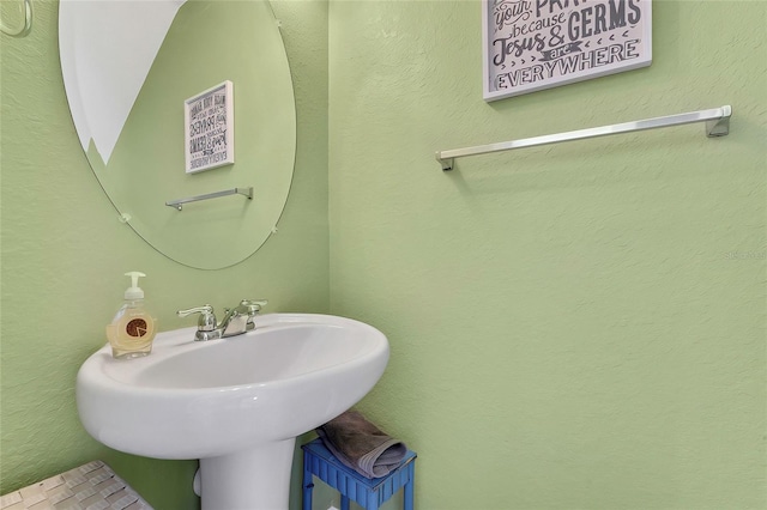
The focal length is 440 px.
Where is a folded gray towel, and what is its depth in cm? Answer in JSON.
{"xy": [362, 444], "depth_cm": 106.6}
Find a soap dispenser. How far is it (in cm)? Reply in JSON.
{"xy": [132, 323], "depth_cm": 78.3}
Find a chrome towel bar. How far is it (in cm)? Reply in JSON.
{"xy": [710, 117], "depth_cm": 76.8}
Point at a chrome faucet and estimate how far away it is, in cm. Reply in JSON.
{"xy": [229, 321], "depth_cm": 92.3}
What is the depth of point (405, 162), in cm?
113.9
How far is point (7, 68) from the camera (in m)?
0.724
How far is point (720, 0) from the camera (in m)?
0.798
